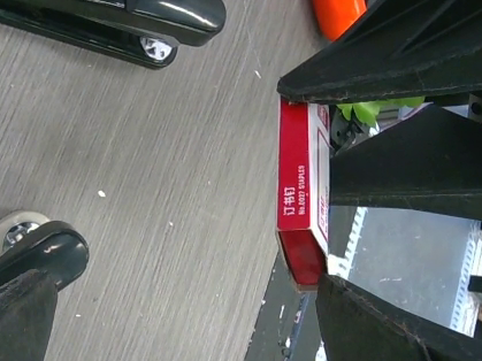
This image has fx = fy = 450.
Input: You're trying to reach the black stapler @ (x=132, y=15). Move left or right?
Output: My answer: left.
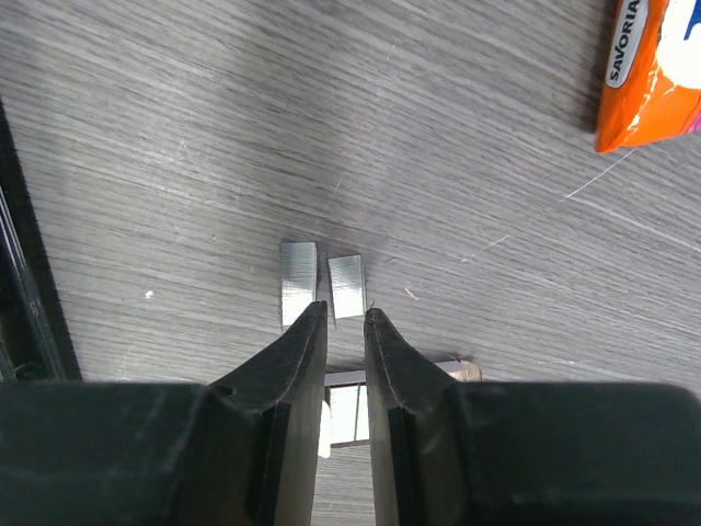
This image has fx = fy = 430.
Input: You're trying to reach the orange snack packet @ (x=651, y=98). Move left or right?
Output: My answer: right.
